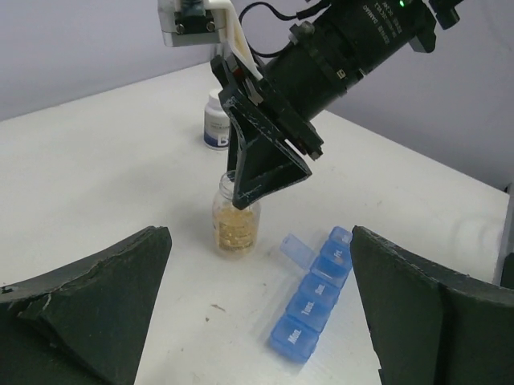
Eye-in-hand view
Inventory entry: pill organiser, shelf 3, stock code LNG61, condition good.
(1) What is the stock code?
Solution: The stock code is LNG61.
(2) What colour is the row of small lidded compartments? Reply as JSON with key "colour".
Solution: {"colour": "blue"}
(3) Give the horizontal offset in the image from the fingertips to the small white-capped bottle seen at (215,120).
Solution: 6.8 centimetres to the left
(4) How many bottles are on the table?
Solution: Two bottles
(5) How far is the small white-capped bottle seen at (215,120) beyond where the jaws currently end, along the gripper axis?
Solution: 31.4 centimetres
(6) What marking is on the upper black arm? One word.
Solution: Lettering
